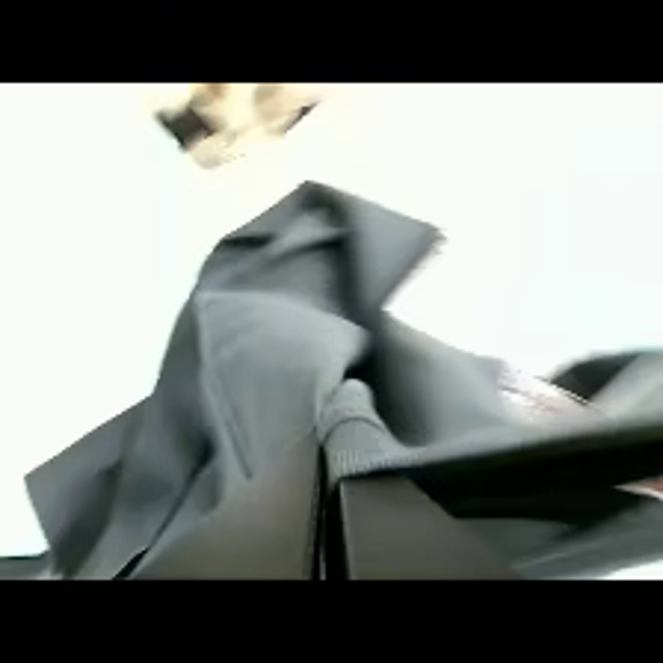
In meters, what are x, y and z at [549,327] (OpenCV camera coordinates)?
(0.174, -0.011, 0.516)

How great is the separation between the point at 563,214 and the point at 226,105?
0.269 m

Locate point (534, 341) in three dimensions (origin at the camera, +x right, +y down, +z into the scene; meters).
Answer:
(0.162, -0.001, 0.511)

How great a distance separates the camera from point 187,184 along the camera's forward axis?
422 millimetres

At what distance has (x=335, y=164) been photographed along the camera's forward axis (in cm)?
45.7

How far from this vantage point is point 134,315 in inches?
16.17

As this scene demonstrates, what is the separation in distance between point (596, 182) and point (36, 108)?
15.43 inches

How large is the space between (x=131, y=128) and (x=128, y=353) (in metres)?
0.130

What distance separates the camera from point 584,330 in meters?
0.527

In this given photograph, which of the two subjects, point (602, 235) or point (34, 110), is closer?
point (34, 110)

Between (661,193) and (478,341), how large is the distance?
0.205 m

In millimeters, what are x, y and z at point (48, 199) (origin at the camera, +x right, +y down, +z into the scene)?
(-144, -79, 393)

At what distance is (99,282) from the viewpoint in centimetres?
40.3

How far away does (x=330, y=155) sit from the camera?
1.496ft

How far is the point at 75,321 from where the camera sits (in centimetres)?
39.7

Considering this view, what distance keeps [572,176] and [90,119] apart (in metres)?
0.342

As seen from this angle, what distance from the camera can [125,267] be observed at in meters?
0.409

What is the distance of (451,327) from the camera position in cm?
48.6

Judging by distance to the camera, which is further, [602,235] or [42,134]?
[602,235]

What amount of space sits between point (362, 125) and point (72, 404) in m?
0.252
